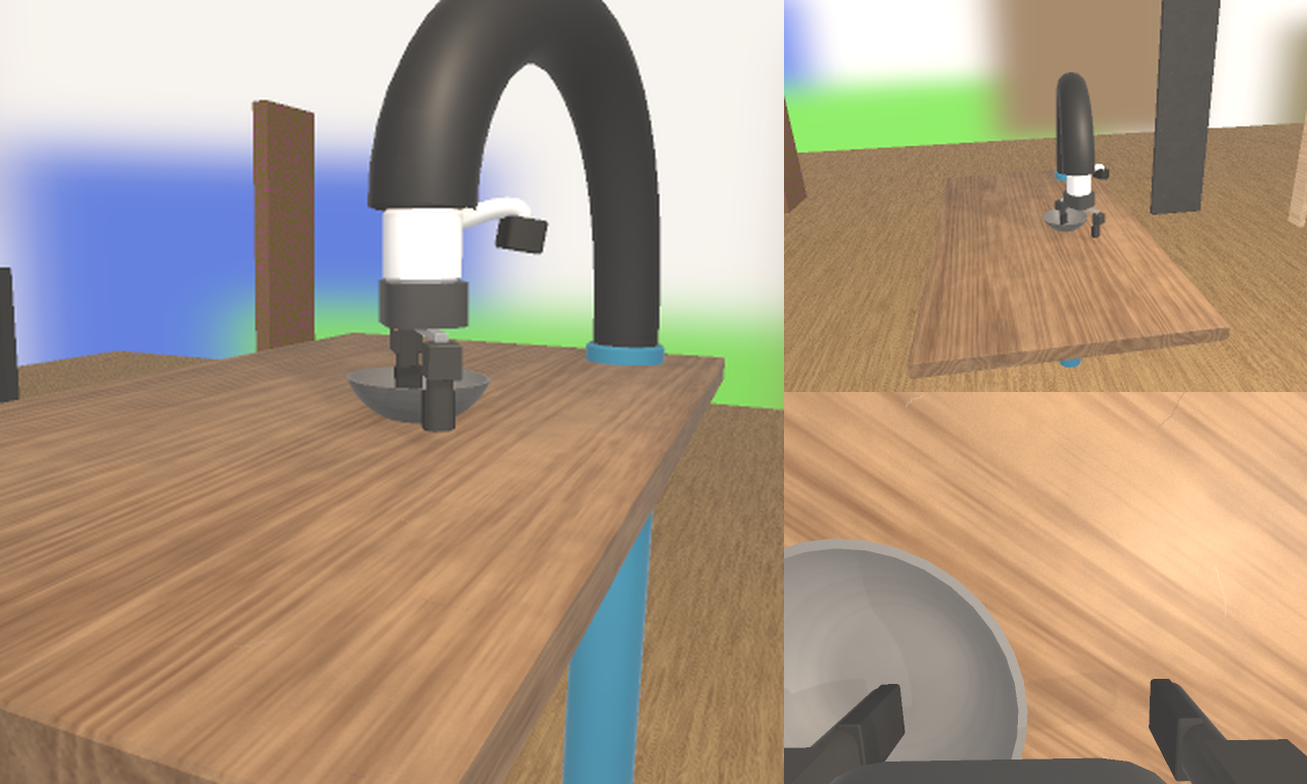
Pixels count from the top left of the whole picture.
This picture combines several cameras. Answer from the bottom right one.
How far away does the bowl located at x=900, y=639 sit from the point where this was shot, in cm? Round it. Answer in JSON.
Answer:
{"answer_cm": 13}
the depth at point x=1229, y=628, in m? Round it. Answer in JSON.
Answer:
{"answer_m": 0.13}
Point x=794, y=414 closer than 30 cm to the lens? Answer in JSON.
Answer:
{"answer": true}
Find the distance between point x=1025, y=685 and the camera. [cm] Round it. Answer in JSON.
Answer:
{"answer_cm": 14}
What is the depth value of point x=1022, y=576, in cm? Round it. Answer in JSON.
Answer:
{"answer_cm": 13}
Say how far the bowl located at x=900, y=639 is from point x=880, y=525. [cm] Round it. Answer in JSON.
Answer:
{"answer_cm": 5}
